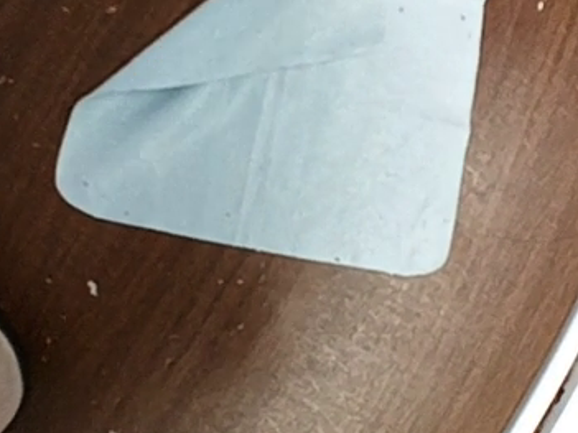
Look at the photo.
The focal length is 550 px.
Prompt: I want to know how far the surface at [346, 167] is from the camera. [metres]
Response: 0.181 m

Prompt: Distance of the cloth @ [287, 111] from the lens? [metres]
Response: 0.179 m

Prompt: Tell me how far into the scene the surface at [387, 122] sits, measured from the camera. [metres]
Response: 0.183 m

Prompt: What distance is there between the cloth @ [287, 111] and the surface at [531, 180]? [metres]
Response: 0.093 m

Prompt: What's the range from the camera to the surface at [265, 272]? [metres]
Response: 0.178 m

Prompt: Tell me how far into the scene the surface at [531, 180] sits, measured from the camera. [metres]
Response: 0.191 m

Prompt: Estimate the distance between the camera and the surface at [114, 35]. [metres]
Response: 0.172 m

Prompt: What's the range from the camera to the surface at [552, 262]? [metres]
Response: 0.192 m

